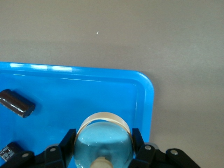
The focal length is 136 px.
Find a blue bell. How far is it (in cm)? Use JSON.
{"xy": [104, 145], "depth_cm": 12.0}
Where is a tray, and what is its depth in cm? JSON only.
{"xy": [143, 91], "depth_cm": 22.4}
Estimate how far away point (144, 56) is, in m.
0.24
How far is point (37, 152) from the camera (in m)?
0.29
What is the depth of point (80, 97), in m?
0.26
